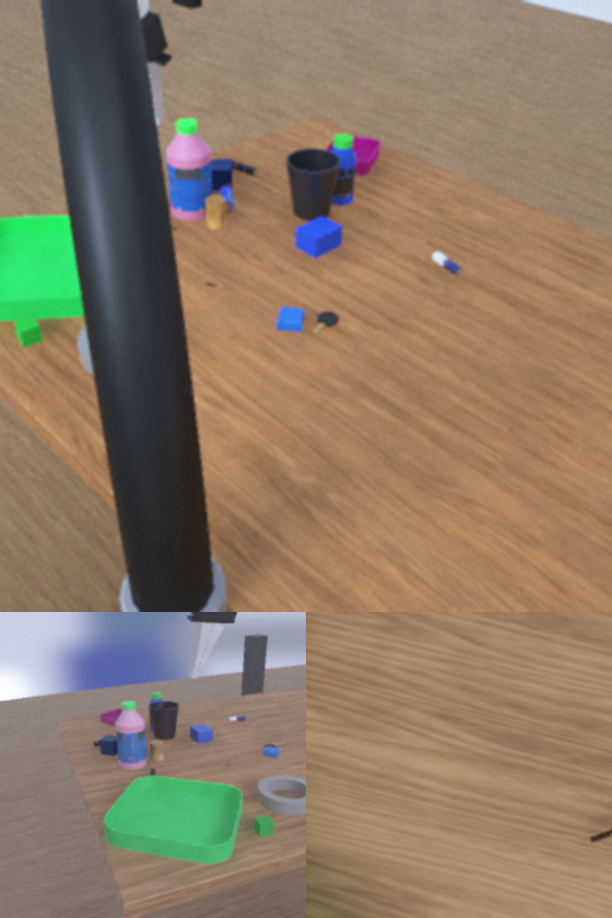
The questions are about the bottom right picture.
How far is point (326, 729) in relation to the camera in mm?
336

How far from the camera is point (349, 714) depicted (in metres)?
0.335

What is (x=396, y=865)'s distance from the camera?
35.0cm

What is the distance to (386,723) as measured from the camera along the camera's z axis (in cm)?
33.7

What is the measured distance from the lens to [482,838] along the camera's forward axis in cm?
35.0
